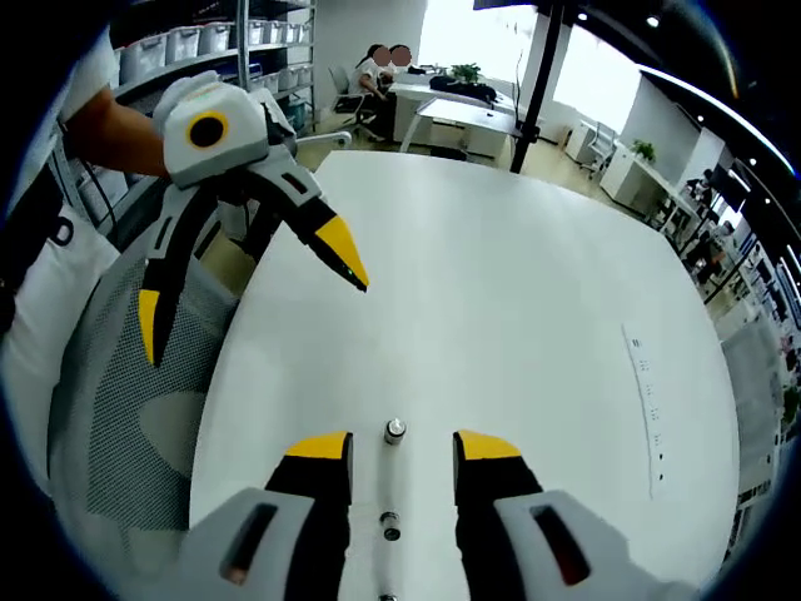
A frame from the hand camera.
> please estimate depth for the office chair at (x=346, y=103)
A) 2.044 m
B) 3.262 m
A) 2.044 m
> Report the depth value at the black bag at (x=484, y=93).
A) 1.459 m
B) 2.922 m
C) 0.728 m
A) 1.459 m
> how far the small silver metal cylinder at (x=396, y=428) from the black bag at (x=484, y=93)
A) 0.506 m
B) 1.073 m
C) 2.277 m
C) 2.277 m
